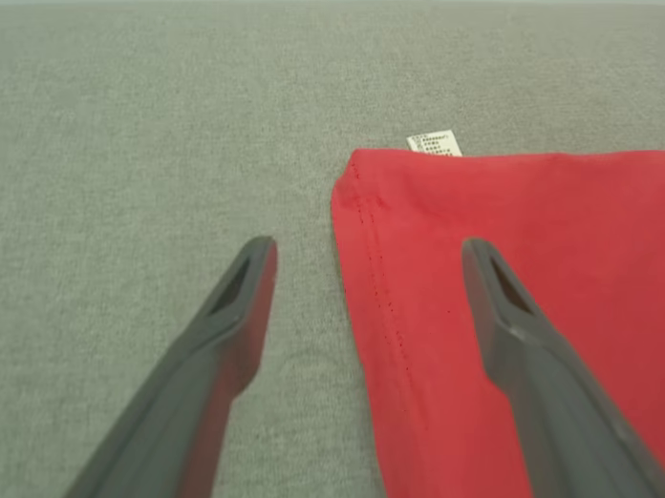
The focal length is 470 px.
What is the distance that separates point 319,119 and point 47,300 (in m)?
0.15

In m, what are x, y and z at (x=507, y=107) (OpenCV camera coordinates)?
(0.102, -0.083, 0.259)

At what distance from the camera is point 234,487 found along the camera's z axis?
6.13 inches

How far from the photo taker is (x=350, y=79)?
264mm

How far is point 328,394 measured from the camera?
0.17 metres

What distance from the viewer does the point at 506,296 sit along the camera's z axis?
0.09m

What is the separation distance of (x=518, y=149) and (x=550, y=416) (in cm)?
20.3

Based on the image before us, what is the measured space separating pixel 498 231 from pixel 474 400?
7.9cm

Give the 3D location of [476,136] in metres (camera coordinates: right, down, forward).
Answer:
(0.078, -0.061, 0.244)

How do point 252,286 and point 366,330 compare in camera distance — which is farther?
point 366,330

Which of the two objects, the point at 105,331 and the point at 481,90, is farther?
the point at 481,90

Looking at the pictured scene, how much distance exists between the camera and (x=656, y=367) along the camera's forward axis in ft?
0.60

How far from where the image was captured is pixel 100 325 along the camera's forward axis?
180 mm

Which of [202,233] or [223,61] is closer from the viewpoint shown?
[202,233]

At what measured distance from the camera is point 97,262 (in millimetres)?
193

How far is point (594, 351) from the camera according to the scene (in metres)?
0.18

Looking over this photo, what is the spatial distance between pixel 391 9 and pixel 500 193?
184mm

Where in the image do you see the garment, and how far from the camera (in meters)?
(647, 275), 0.203 meters
